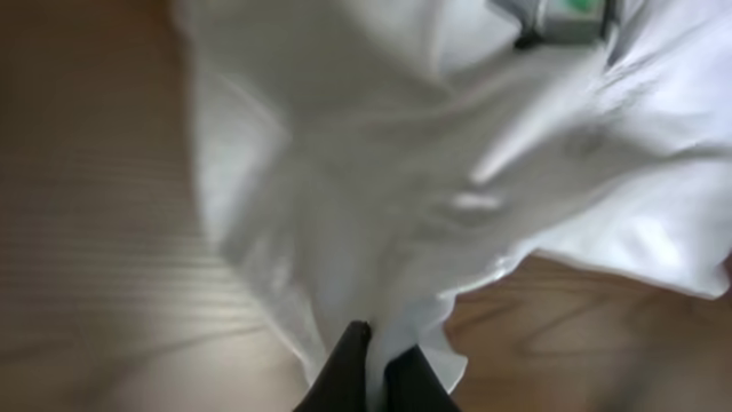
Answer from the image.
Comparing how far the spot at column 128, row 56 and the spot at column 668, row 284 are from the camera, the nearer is the spot at column 128, row 56.
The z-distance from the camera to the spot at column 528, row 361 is 33.0 centimetres.
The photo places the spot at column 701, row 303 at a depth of 41.1 centimetres.
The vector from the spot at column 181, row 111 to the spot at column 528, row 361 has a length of 33.3 centimetres.
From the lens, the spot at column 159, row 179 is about 17.7 centimetres away.
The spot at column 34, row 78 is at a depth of 14.9 centimetres.
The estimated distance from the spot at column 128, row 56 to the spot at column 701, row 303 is 56.5 centimetres.
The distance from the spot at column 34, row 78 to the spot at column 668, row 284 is 50.4 centimetres.
